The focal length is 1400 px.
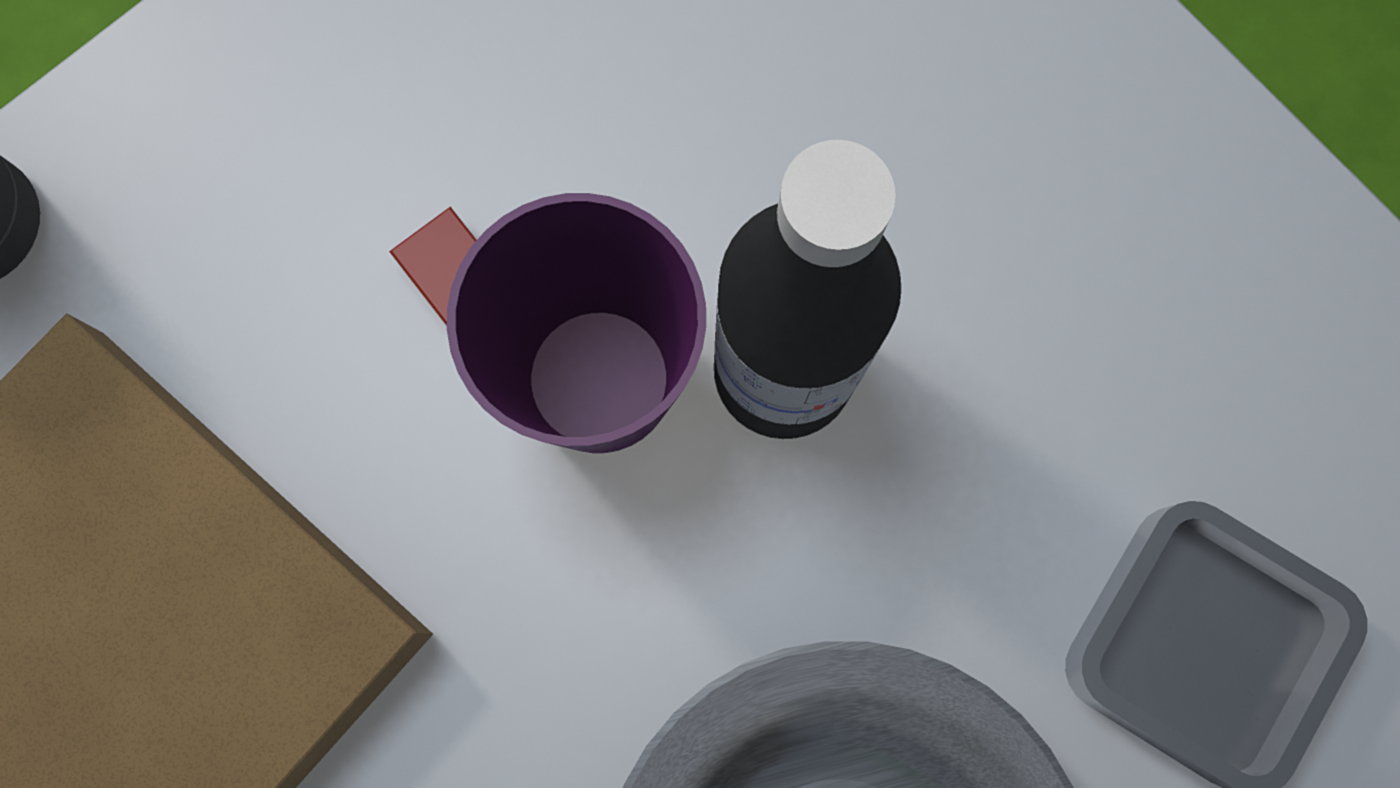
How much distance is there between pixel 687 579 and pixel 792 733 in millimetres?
75

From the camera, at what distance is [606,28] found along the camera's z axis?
62.1cm

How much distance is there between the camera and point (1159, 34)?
2.038ft

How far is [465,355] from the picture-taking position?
0.486 meters

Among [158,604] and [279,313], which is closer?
[158,604]

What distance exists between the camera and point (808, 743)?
0.559m

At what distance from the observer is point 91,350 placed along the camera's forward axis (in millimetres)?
556

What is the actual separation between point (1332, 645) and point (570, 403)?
322mm

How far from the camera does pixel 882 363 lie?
0.594 metres

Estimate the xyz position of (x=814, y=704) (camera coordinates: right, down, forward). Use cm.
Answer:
(4.5, 12.3, 55.3)

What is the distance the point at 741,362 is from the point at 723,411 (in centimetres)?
11.4

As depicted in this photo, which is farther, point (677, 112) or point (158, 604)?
point (677, 112)

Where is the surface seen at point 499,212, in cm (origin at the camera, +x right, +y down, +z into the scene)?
(-8.7, -7.9, 60.6)

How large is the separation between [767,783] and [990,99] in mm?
308

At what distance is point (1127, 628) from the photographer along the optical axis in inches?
22.48

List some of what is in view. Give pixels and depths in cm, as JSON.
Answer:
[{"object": "tray", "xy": [1217, 646], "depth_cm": 57.0}, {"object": "cup", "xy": [577, 321], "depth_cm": 59.3}]

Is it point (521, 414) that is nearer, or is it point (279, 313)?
point (521, 414)

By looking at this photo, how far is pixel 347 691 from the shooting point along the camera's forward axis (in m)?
0.533
